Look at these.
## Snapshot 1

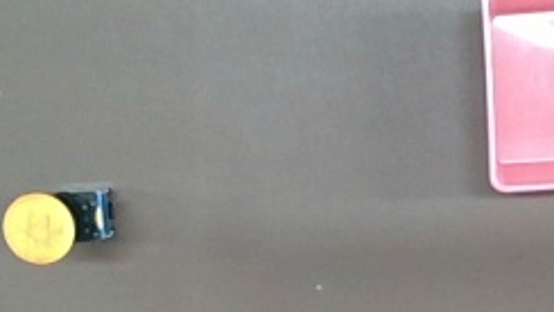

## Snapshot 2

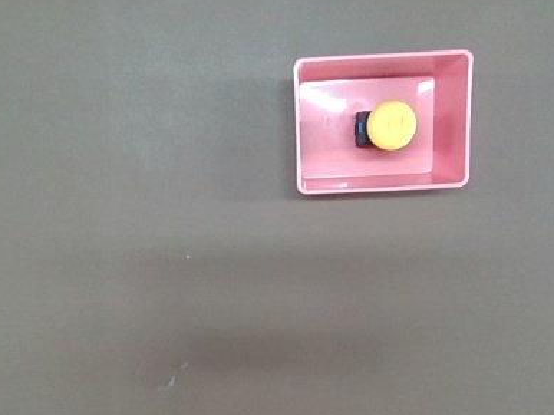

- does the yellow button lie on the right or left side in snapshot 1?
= left
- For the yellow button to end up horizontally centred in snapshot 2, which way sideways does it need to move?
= left
